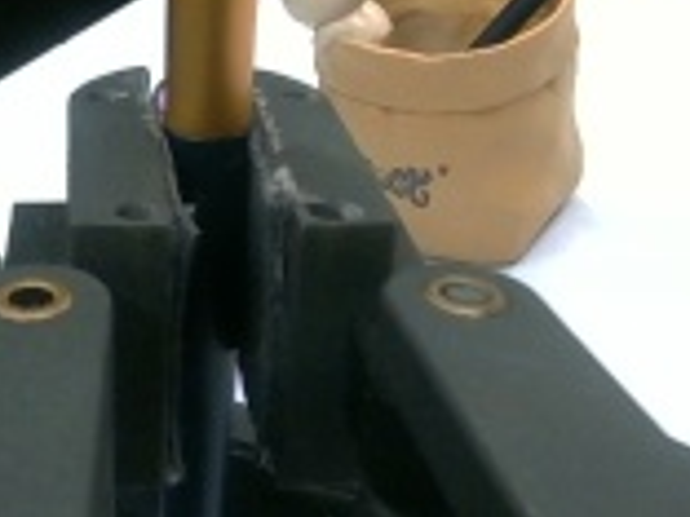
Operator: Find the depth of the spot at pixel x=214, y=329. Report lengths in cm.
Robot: That's 10.2 centimetres.
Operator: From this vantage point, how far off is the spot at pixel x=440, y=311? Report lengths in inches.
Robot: Approximately 3.0 inches.
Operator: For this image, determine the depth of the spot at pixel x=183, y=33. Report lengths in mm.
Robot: 95 millimetres or so.
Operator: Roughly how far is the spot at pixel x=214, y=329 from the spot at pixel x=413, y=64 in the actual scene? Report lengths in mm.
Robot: About 194 millimetres apart.
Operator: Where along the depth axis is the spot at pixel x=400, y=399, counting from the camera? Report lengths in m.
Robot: 0.074 metres from the camera.
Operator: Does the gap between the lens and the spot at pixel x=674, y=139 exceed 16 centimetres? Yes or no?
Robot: yes
